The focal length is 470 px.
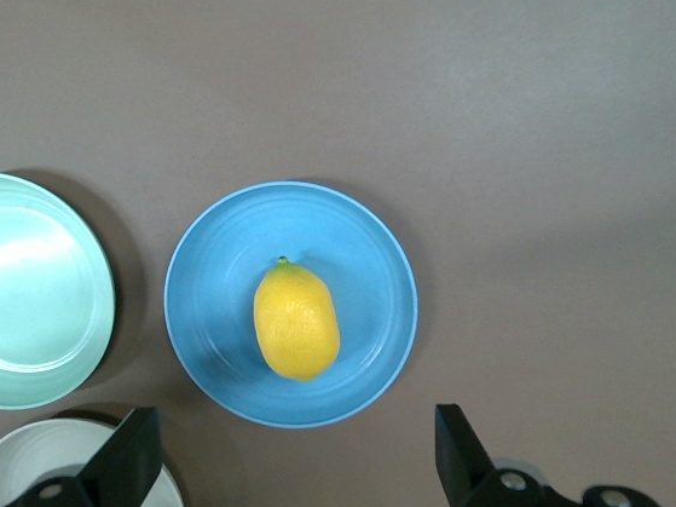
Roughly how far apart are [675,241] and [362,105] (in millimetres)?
262

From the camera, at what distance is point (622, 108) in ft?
1.139

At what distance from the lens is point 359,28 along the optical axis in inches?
13.67

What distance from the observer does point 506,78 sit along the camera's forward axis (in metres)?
0.348

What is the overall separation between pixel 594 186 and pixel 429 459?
258 millimetres

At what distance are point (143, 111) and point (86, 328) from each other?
0.182 meters

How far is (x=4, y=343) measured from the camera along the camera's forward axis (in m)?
0.385

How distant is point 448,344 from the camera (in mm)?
384

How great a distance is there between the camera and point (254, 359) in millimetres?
384

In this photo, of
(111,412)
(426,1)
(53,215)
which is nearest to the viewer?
(426,1)

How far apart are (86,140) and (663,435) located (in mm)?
526

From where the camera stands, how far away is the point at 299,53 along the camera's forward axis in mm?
353

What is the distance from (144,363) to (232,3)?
30.2 centimetres

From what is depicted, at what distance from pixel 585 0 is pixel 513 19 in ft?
0.173

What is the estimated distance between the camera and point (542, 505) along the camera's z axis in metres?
0.100

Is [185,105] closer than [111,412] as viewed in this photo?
Yes

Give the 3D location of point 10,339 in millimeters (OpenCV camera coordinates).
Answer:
(-274, 72, 385)

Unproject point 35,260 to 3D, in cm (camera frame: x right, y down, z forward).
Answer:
(-24.7, 0.6, 37.6)

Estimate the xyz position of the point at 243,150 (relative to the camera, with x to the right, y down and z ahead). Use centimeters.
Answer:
(-7.5, -8.1, 36.7)

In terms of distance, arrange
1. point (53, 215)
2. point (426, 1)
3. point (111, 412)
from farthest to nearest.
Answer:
point (111, 412) > point (53, 215) > point (426, 1)

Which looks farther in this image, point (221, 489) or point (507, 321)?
point (221, 489)

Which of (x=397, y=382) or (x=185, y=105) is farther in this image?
(x=397, y=382)

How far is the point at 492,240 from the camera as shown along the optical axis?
369 millimetres
